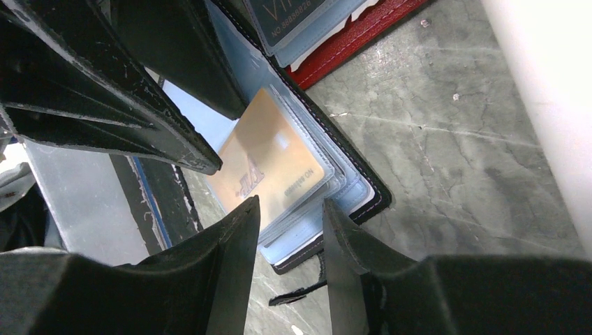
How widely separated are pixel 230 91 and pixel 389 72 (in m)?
0.08

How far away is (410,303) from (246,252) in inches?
3.21

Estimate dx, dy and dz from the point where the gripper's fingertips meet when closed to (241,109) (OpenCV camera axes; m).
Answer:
(-0.026, -0.049, 0.014)

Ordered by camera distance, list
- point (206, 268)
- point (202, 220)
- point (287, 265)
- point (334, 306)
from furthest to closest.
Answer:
point (202, 220)
point (287, 265)
point (334, 306)
point (206, 268)

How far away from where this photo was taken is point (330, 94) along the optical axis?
0.461 ft

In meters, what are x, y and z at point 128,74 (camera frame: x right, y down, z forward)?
(-0.059, -0.032, 0.103)

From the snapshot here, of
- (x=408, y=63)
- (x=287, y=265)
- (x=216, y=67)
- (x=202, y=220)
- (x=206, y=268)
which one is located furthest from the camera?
(x=202, y=220)

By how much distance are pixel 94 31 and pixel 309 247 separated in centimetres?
13.5

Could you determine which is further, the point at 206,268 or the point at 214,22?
the point at 214,22

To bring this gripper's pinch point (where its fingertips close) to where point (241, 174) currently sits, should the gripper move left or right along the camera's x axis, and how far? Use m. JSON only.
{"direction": "left", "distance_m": 0.029}

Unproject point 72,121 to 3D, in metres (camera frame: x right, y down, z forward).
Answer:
(-0.100, -0.019, 0.131)

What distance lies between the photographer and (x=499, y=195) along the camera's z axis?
4.33 inches

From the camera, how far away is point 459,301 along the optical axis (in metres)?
0.03

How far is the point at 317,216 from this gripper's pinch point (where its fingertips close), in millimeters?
16

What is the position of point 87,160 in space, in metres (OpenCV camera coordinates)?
(-0.261, -0.007, 0.366)

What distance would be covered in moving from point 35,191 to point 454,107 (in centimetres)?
112.9

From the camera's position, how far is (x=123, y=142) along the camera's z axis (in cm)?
13.8

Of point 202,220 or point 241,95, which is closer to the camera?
point 241,95

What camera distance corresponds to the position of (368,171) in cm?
13.7

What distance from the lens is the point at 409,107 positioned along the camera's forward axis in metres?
0.12

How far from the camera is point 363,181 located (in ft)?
0.45

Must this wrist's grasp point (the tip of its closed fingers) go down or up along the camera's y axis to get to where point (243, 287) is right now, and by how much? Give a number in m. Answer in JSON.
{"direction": "down", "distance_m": 0.025}

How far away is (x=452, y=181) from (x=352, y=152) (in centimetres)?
4.3

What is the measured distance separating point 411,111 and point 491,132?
2.9 centimetres

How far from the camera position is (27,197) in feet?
2.80

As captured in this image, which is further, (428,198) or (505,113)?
(428,198)

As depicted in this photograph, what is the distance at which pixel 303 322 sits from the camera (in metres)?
0.20
